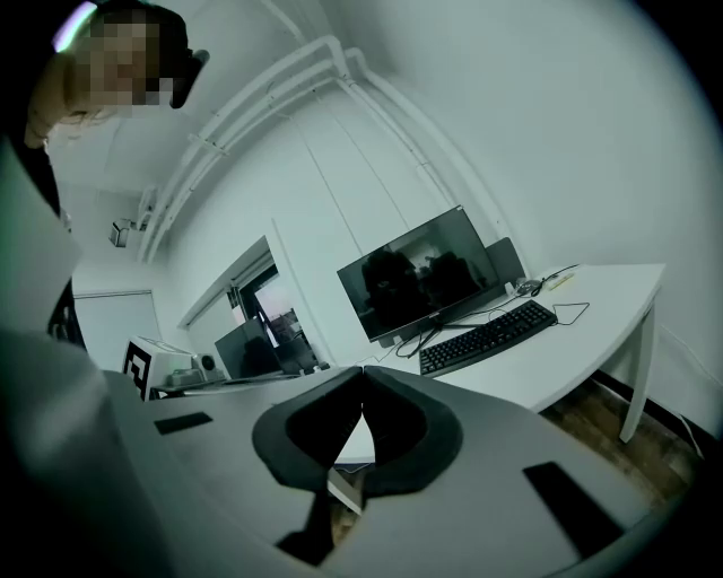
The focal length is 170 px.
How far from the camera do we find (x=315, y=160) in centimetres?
105.3

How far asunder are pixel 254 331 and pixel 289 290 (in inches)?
13.99

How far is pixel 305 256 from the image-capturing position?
1093 mm

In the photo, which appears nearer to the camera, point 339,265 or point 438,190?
point 438,190

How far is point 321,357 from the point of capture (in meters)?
1.074

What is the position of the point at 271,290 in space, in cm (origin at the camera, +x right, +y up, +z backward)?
(-85.9, -5.7, -151.8)

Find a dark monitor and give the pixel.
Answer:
(425, 282)

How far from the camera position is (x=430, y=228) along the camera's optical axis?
0.667 meters

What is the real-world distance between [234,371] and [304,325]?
0.658 metres

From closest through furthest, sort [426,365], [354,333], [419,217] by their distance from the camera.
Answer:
[426,365]
[419,217]
[354,333]

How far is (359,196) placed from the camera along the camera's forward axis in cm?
98.7

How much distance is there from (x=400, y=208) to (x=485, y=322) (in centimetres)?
73.5

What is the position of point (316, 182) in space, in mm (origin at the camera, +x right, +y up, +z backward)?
(-310, 705, -1055)

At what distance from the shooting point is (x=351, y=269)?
0.780 metres

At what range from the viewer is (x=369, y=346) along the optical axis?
39.17 inches

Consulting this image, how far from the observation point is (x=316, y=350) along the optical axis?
1.078 m

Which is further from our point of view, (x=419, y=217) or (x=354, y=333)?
(x=354, y=333)

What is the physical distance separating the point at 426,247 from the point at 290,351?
3.222ft
